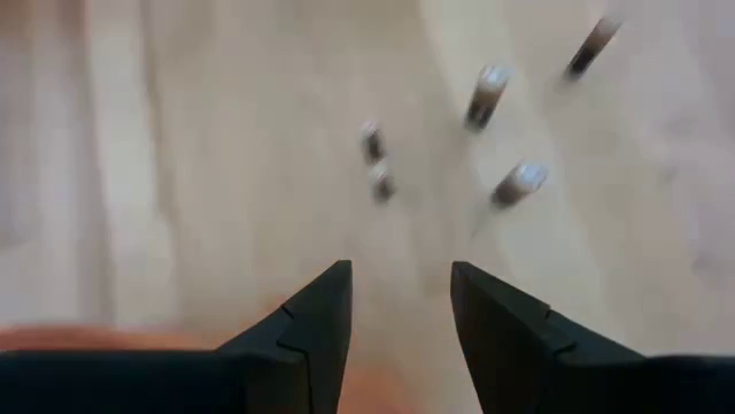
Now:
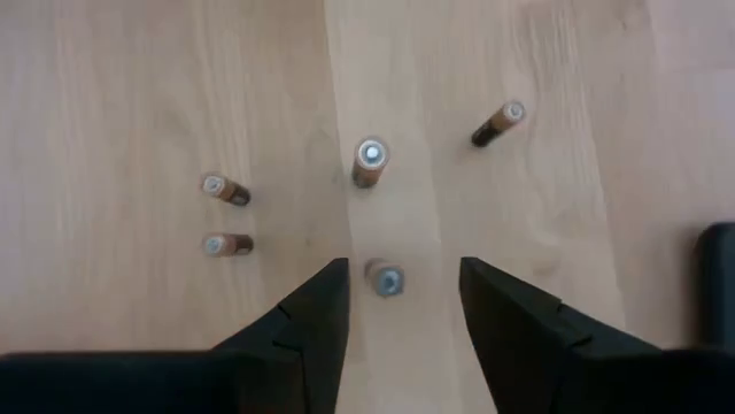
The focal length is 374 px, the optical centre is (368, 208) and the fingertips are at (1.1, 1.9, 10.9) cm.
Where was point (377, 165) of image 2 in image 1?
[498, 86]
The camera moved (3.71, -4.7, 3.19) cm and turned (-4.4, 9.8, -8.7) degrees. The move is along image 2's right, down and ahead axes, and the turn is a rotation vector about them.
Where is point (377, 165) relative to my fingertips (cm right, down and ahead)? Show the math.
Match in image 1: (498, 86)
Lens distortion: small
With the camera's turn undone = (498, 86) rotated by (4.4, -9.8, 8.7) degrees = (451, 76)
Shift in y = 76 - 165 = -89 px
Pixels from centre = 76 - 208 = -132 px
Depth = (focal length * move down - pixels from centre * move ahead) / shift = (374 * (-4.7) - (-132) * 3.19) / (-89) = (-1757.8 - (-421.08)) / (-89) = -1336.72 / (-89) = 15.0 cm
Right of the camera = (x - centre x) * depth / focal length = (377 - 368) * 15.0 / 374 = 0.4 cm
Down from the camera = (y - centre y) * depth / focal length = (165 - 208) * 15.0 / 374 = -1.7 cm
Offset = (right, down, depth) - fingertips = (0.4, -1.7, 15.0) - (1.1, 1.9, 10.9) = (-0.7, -3.6, 4.1) cm
If I closed now, would that point be between the fingertips? no
